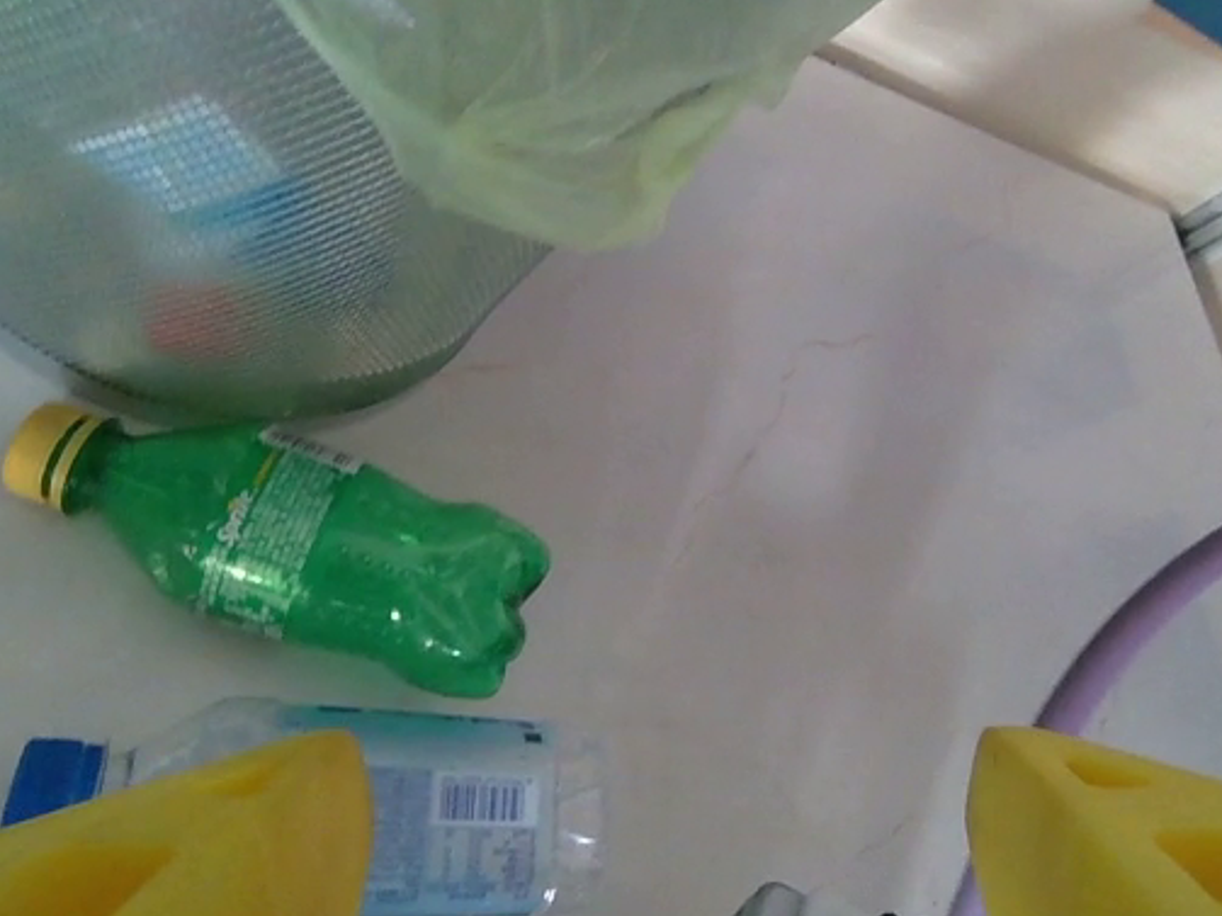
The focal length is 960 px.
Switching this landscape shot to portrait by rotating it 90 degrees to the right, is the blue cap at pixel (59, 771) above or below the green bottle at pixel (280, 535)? Above
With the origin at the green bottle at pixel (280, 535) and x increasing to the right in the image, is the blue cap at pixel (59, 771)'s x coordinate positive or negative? Negative
